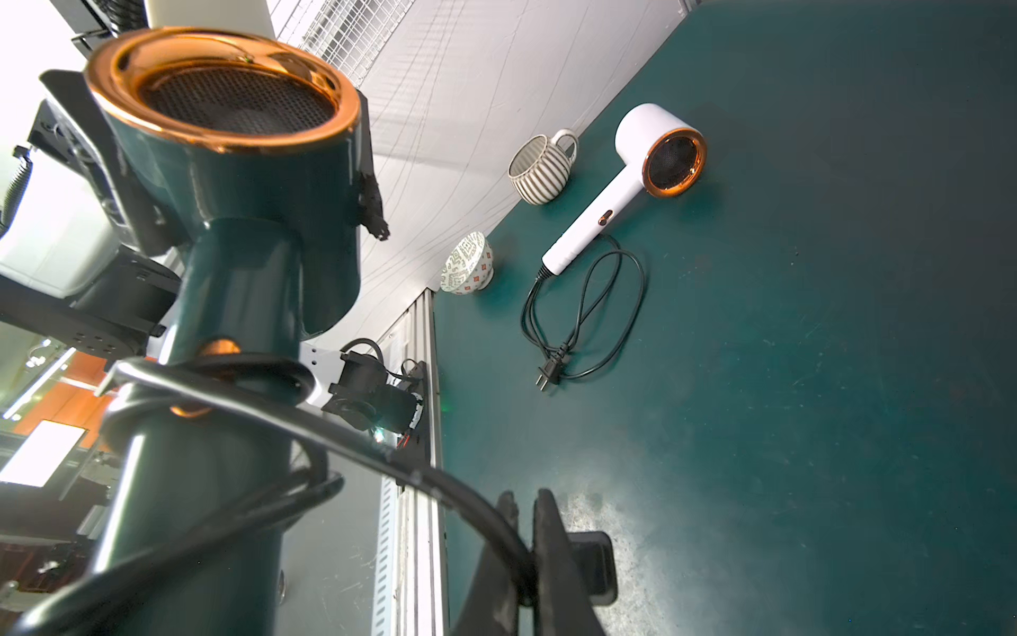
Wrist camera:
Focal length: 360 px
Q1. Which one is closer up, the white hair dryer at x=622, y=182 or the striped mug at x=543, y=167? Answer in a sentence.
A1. It looks like the white hair dryer is nearer.

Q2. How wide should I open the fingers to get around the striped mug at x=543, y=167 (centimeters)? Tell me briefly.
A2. Around 13.6 centimeters, I'd say.

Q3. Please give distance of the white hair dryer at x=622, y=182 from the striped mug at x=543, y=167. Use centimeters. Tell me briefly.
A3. Looks like 18.0 centimeters.

